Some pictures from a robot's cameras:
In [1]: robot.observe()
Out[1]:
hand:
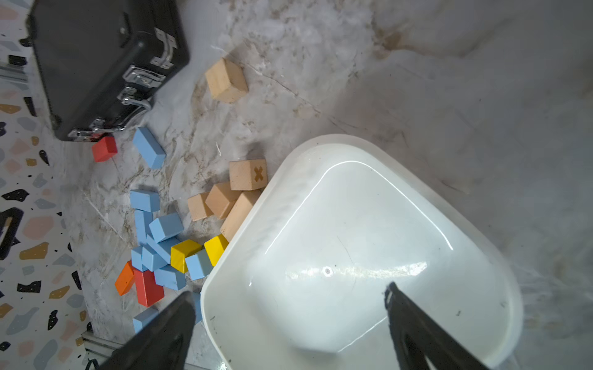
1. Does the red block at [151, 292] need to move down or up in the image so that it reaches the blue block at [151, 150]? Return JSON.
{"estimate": "up"}
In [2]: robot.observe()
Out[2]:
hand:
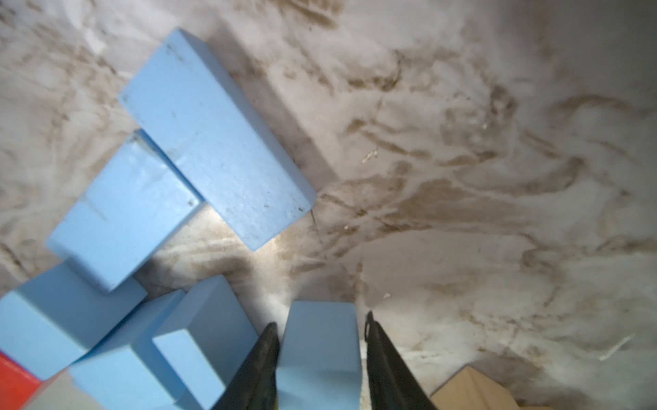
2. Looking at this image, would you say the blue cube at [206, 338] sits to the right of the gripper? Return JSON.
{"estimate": false}
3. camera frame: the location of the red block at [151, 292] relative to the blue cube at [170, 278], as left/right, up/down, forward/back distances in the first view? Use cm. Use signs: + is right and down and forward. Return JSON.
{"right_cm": -4.6, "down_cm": 3.2, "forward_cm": 2.2}
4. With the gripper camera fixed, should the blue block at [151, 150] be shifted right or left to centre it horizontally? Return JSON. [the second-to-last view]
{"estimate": "right"}
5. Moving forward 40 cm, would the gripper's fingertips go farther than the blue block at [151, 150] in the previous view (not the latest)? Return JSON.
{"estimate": true}
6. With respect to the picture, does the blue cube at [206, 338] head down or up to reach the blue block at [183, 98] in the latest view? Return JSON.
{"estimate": "up"}
